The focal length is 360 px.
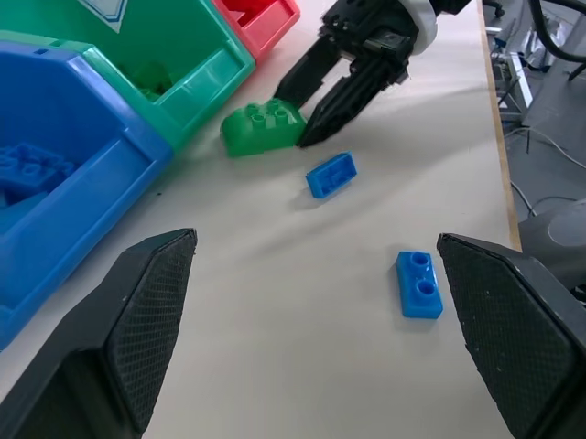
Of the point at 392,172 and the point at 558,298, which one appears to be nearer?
the point at 558,298

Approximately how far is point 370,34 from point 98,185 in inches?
7.24

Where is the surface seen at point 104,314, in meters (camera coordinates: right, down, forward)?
(-0.032, 0.016, 0.061)

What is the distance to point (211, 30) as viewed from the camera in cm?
26.4

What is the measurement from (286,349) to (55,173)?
164 millimetres

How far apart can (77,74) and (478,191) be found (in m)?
0.226

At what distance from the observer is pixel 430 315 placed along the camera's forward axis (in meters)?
0.159

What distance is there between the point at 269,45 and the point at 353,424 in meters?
0.276

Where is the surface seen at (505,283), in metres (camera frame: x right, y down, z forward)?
(0.044, 0.013, 0.073)

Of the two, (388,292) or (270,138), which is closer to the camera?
(388,292)

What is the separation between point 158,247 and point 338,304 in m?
0.104

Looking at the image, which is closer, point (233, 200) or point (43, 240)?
point (43, 240)

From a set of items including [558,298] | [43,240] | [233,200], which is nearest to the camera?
[558,298]

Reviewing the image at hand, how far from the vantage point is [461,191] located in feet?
0.705

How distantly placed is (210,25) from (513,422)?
28.4 centimetres

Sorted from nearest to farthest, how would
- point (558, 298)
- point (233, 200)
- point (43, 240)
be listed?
point (558, 298), point (43, 240), point (233, 200)

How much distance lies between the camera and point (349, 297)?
168 millimetres

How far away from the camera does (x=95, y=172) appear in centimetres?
16.8

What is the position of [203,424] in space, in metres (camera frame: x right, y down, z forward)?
(-0.031, 0.072, 0.126)

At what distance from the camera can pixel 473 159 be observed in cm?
23.5

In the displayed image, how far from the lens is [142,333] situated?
6.6 cm

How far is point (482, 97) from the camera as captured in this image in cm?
29.0

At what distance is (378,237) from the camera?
193 millimetres
